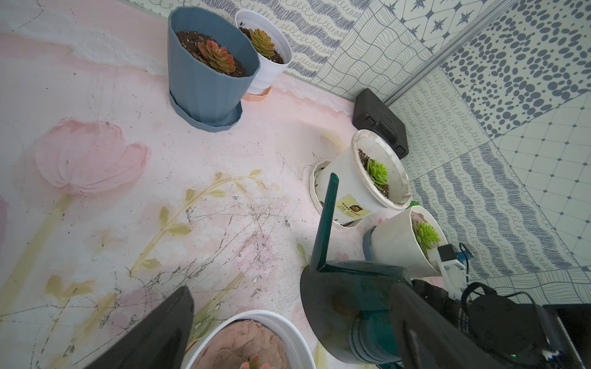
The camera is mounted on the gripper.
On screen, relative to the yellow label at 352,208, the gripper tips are lower.
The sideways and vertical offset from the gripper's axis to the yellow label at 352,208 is 0.123 metres right and 0.149 metres down.
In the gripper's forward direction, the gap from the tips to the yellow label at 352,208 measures 0.285 metres.
